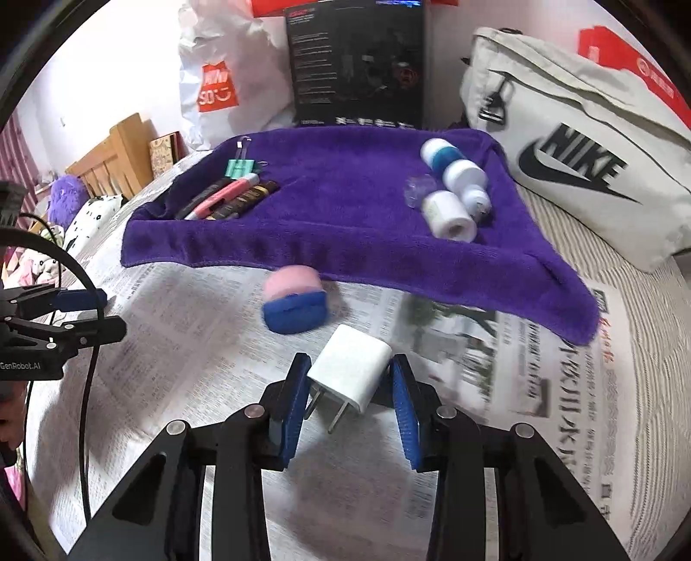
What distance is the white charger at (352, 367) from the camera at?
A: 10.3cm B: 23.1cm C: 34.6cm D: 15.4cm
A
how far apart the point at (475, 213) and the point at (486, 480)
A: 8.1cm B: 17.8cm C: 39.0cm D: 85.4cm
B
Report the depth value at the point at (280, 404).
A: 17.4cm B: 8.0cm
B
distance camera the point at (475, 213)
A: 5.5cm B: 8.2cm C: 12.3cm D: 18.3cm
D
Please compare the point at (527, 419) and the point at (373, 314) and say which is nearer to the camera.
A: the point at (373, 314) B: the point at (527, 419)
B
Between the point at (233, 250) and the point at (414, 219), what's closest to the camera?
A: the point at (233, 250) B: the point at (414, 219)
A
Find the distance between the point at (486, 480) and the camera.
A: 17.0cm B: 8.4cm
B
